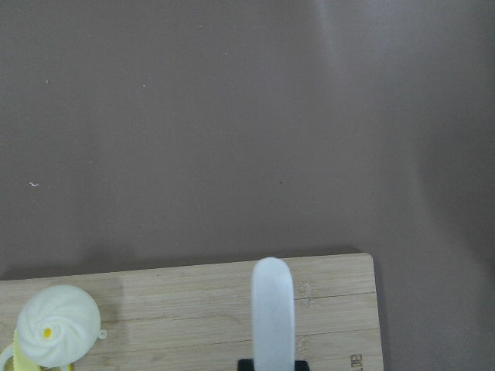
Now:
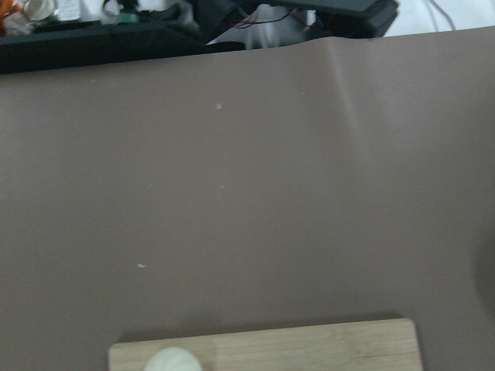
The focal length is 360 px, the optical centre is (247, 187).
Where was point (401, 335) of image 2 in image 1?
[356, 273]
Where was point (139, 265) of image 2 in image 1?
[31, 183]
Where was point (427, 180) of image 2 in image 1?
[401, 88]
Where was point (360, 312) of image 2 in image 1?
[308, 246]
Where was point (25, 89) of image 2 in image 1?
out of view
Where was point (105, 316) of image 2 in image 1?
out of view
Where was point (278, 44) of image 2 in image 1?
out of view
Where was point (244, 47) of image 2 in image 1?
out of view
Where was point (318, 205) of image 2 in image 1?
[263, 114]
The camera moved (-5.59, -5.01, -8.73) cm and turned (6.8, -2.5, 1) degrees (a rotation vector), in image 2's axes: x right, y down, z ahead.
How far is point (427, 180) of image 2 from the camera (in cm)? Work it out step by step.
In image 1: (401, 88)
Lens distortion: small
Corrected for the turn = (401, 88) rotated by (-6.8, 2.5, -1) degrees = (414, 128)
Disparity in y = 128 - 180 = -52 px
Pixels from centre = 128 - 187 = -59 px
Depth = (focal length * move down - pixels from centre * move ahead) / disparity = (360 * (-5.01) - (-59) * (-8.73)) / (-52) = (-1803.6 - 515.07) / (-52) = -2318.67 / (-52) = 44.6 cm
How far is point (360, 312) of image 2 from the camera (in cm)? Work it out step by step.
In image 1: (308, 246)
Lens distortion: small
Corrected for the turn = (308, 246) rotated by (-6.8, 2.5, -1) degrees = (328, 290)
Disparity in x = 328 - 360 = -32 px
Pixels from centre = 328 - 247 = 81 px
Depth = (focal length * move right - pixels from centre * move ahead) / disparity = (360 * (-5.59) - 81 * (-8.73)) / (-32) = (-2012.4 - (-707.13)) / (-32) = -1305.27 / (-32) = 40.8 cm
